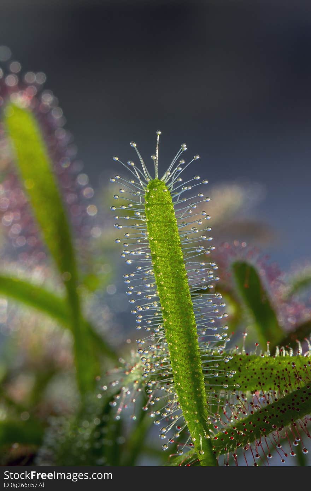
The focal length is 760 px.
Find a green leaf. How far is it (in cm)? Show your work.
Location: (50, 223)
Endpoints: (18, 107), (93, 386)
Span in the image = sqrt((93 - 18)**2 + (386 - 107)**2) = 289 px
Actual span ~ 3.0 cm
Depth = focal length * actual span / span in the image = 760 * 3.0 / 289 = 7.9 cm
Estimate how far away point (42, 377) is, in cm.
10.4
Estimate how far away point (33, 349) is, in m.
0.107
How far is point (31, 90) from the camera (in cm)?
8.6
